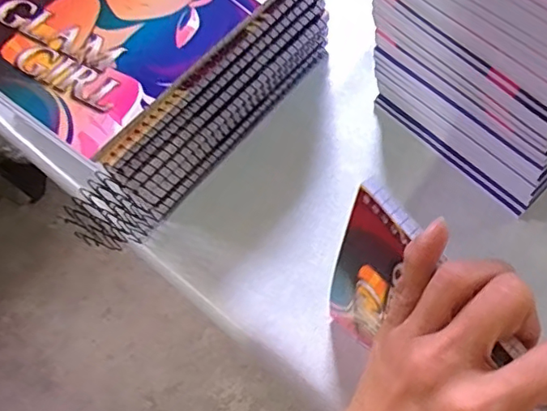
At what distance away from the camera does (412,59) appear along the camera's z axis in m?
0.361

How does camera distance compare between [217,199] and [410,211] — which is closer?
[410,211]

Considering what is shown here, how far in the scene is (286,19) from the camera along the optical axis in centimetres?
38.6

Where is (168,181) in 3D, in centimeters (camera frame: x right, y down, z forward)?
(-6.7, -1.4, 39.0)

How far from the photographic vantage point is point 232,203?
16.31 inches

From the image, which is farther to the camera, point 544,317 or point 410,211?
point 410,211

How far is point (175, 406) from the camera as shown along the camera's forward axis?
3.755 feet

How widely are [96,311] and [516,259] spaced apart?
3.527ft

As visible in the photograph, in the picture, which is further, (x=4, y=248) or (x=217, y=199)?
(x=4, y=248)

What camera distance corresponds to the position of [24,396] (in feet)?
3.920

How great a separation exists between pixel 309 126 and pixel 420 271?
243 mm

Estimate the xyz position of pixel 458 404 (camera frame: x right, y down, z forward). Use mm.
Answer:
(67, 72, 177)

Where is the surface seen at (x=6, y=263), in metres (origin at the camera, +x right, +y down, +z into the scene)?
(-0.610, 0.150, 1.417)

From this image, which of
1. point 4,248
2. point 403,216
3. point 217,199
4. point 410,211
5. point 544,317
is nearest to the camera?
point 403,216

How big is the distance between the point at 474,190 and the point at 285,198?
141 millimetres

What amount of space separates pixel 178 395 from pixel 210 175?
33.60 inches

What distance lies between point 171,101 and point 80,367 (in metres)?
0.997

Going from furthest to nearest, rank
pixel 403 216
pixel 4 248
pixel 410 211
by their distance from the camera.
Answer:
1. pixel 4 248
2. pixel 410 211
3. pixel 403 216

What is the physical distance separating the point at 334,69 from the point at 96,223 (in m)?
0.223

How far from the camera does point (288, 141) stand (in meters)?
0.431

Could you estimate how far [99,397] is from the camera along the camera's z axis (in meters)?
1.167

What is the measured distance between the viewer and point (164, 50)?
36.2cm

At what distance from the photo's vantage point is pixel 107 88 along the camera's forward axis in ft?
1.163
